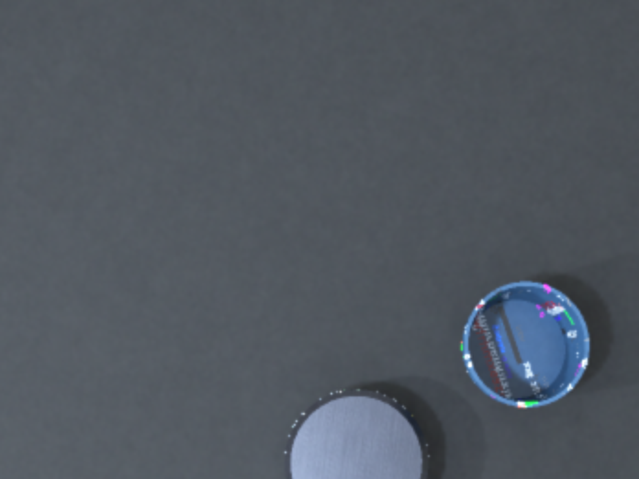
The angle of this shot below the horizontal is 81 deg.
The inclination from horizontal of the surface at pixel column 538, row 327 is 0 deg.
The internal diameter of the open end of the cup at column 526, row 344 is 6.7 centimetres.
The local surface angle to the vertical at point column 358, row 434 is 90 deg.
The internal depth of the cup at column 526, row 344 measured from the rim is 5.3 centimetres.
